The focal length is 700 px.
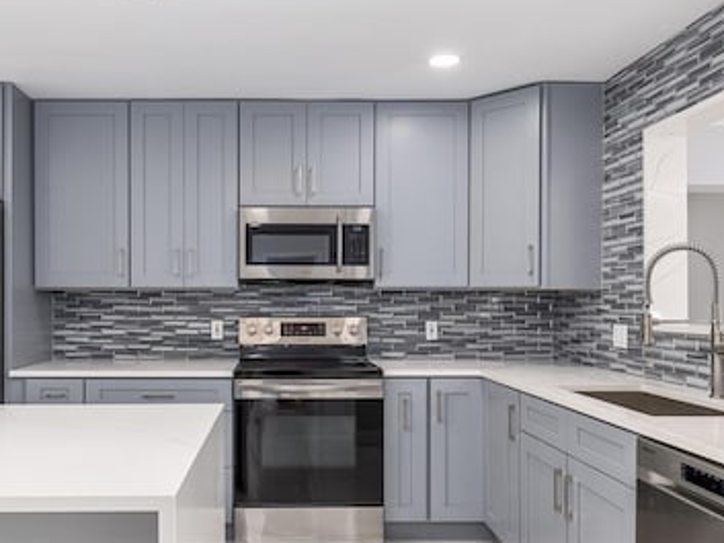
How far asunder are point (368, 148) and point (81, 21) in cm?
166

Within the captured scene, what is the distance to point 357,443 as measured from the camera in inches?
135

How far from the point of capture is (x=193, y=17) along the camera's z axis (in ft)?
8.58

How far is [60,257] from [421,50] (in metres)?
2.09

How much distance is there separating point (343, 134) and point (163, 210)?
1.04m

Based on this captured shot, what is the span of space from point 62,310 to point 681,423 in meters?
3.20

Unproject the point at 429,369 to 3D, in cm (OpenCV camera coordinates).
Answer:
(34, 51, 366)

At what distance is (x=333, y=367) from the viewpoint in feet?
11.9

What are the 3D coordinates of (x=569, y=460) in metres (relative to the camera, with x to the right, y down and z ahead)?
(0.73, 0.68, 2.58)

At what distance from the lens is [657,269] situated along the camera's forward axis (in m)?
3.17

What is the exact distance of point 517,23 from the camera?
285 cm

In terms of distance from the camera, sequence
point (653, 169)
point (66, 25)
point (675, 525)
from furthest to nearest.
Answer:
point (653, 169) > point (66, 25) > point (675, 525)

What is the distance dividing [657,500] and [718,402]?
691 millimetres

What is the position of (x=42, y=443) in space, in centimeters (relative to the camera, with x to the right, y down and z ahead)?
(-73, 39, 150)

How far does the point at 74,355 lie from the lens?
389cm

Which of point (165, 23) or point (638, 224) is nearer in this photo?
point (165, 23)

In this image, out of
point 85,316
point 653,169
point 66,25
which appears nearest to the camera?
point 66,25

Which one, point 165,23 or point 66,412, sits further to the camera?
point 165,23

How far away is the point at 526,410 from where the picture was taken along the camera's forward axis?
304 centimetres

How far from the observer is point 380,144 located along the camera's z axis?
3839 mm

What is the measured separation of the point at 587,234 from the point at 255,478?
2.03 metres

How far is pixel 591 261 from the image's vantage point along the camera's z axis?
11.9ft
